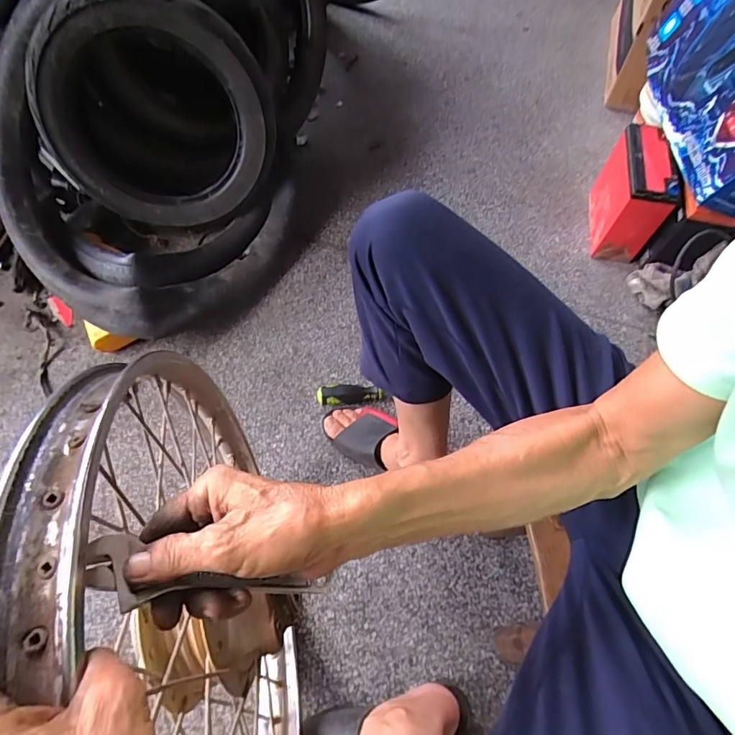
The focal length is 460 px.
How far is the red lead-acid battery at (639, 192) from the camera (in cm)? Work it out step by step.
Edges: (662, 133), (592, 258)
Actual size ≈ 28.4 cm
Size in pixels = sqrt((662 - 592)^2 + (258 - 133)^2) = 143 px
Depth = focal length * actual size / size in pixels = 460 * 28.4 / 143 = 91.4 cm
